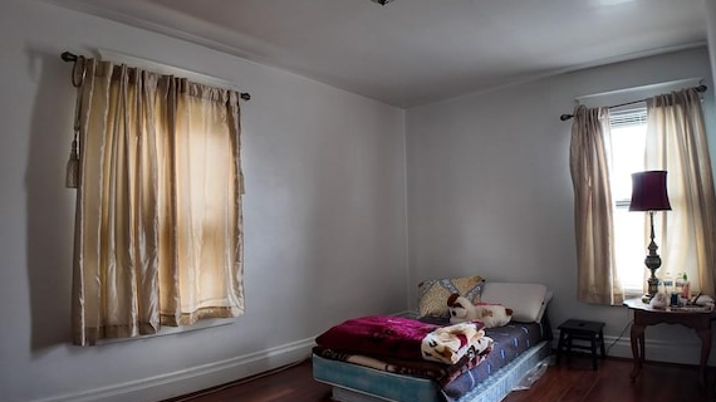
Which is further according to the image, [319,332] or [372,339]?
[319,332]

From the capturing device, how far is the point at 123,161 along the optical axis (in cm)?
291

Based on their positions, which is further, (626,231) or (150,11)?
(626,231)

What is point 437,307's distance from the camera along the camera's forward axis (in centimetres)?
421

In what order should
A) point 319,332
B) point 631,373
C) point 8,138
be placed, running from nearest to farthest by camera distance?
point 8,138, point 631,373, point 319,332

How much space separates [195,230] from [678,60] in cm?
424

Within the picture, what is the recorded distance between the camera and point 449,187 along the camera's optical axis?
16.4 ft

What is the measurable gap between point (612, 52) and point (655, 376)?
268 cm

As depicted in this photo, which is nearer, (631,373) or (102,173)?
(102,173)

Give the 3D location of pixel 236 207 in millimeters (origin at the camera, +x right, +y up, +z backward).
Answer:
(-979, -56, -3503)

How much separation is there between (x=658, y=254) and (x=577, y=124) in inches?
52.0

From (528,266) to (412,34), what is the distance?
8.49 ft

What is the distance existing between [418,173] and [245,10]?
2955 millimetres

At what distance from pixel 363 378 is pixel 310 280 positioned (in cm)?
150

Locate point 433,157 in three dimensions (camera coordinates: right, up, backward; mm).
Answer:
(902, 514, -5134)

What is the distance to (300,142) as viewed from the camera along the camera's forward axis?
4189mm

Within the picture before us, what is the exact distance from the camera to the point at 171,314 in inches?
119

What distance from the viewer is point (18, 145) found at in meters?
2.64

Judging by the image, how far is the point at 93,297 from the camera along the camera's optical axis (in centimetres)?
275

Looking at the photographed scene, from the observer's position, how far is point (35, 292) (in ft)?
8.70

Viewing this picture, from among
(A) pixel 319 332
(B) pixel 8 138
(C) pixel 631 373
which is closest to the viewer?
(B) pixel 8 138

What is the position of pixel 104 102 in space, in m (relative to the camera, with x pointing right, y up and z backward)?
(-1.67, 0.65, -2.86)

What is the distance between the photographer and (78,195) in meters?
2.71
